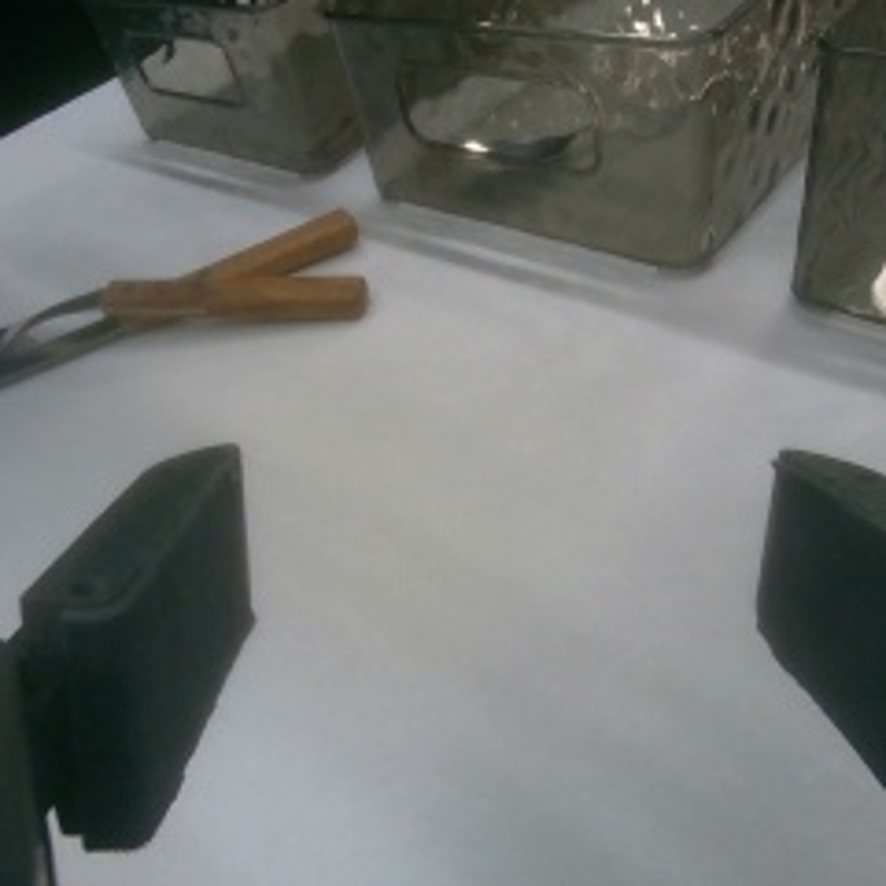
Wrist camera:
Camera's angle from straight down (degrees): 46
